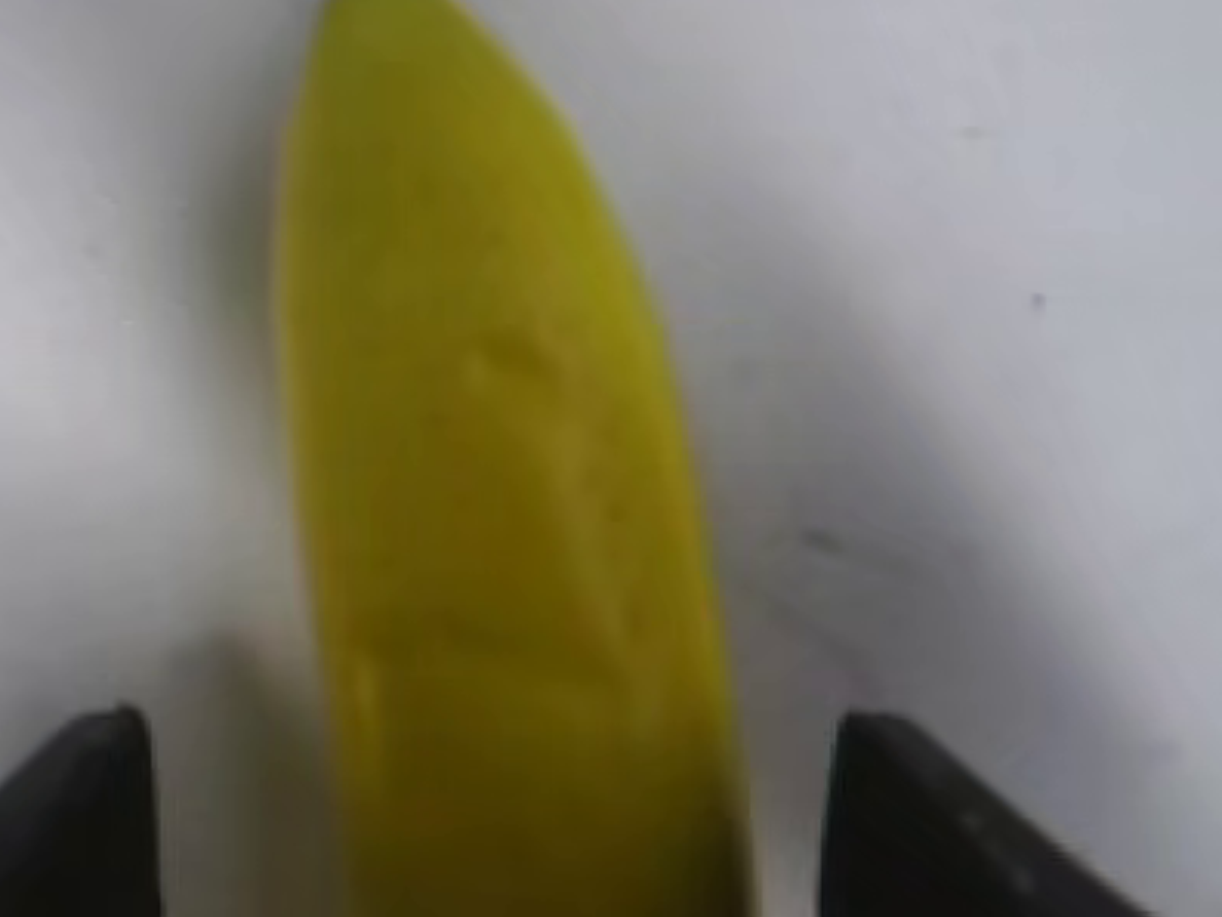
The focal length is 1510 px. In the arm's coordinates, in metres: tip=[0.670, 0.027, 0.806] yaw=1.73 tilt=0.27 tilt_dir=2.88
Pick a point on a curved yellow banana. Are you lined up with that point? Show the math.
Curved yellow banana: pixel (516, 628)
Going straight down, the gripper lands at: (489, 862)
Gap right in the picture ≈ 0.001 m
Gap up in the picture ≈ 0.021 m
Picture right, in the arm's axes = (cos(yaw), sin(yaw)) = (cos(1.73), sin(1.73)) = (-0.159, 0.987)
Picture up, in the arm's axes = (-sin(yaw), cos(yaw)) = (-0.987, -0.159)
Move = gap right × picture right + gap up × picture up = 0.001 × (-0.159, 0.987) + 0.021 × (-0.987, -0.159) = (-0.021, -0.002) m
Target = tip + move = (0.670, 0.027) + (-0.021, -0.002) = (0.649, 0.025) m
Distance to move = √((-0.021)² + (-0.002)²) = 0.021 m
Lined up (within 0.02 m)? 0.021 ≥ 0.02, so no
